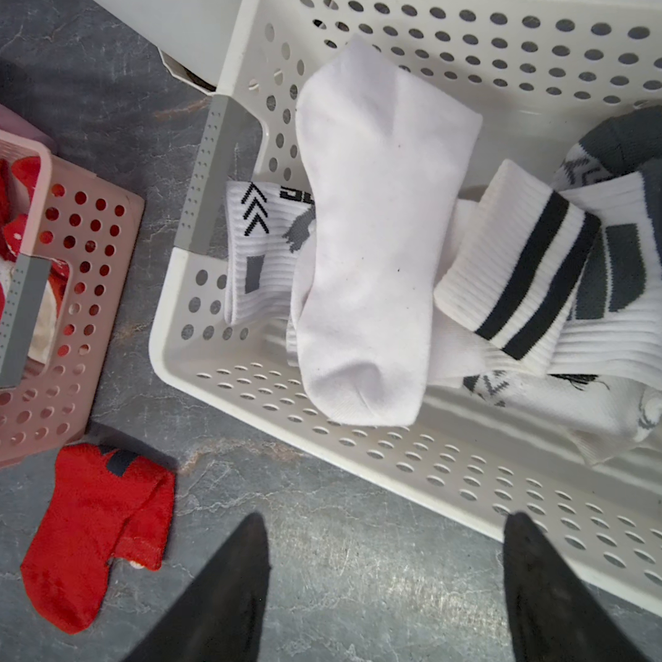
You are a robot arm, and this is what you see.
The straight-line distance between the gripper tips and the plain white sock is 13.4 cm.
